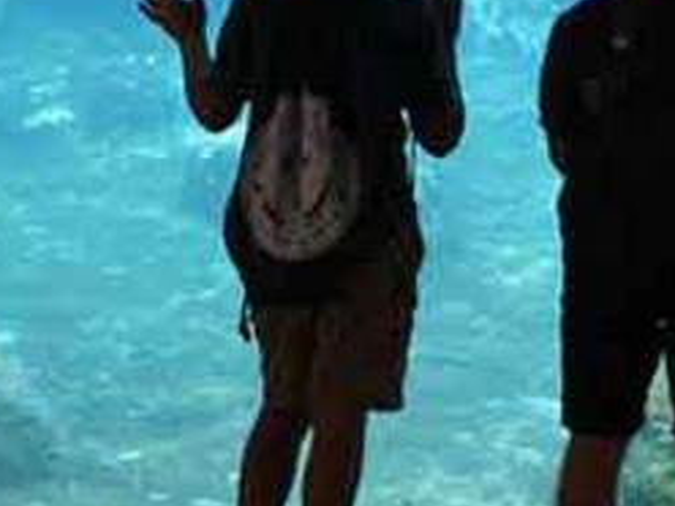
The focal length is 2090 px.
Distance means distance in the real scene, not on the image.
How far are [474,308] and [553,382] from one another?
3.10 meters

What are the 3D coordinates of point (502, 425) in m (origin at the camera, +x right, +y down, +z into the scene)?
(1.28, 1.34, 16.49)

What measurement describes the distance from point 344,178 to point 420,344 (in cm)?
1732

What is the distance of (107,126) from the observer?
95.1ft

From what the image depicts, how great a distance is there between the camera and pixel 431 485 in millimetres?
14526

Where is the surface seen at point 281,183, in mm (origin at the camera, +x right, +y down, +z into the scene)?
(-67, -83, 2480)

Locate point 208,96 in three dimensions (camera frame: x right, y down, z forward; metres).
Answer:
(-0.16, -0.19, 2.53)

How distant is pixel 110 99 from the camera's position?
1175 inches

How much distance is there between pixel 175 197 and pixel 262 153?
2354cm

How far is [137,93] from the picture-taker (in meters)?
29.8

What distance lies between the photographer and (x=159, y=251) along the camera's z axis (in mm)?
24063

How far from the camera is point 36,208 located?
1085 inches

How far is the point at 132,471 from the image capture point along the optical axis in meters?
15.5

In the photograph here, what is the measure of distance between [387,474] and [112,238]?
10.1m

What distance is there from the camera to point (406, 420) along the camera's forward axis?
16.5 meters

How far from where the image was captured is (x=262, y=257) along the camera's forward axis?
2.51 meters
